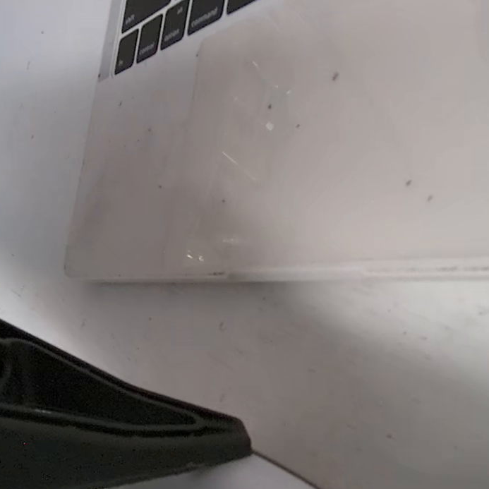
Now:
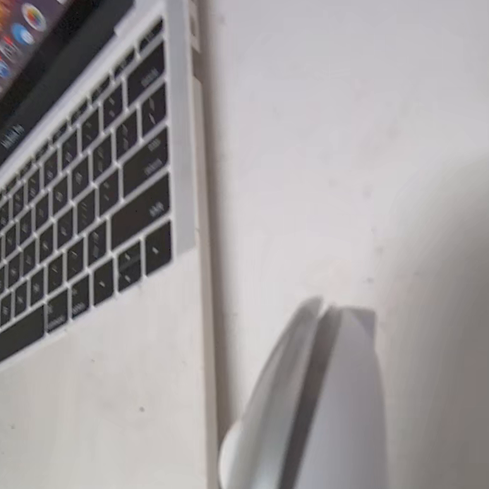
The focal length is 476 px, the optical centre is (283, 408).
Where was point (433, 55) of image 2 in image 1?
out of view
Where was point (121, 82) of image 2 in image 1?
out of view
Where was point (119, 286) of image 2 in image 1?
out of view
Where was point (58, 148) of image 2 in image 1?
out of view
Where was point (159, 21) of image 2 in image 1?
out of view
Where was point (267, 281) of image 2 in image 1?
out of view
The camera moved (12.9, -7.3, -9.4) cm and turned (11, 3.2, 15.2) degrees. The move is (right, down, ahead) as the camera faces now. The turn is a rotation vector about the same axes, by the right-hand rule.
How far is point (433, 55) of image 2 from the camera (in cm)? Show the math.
In image 1: out of view, so can't triangulate
Depth by eye ≈ 12.7 cm
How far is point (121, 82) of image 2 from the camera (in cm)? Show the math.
In image 1: out of view, so can't triangulate
Depth by eye ≈ 21.8 cm
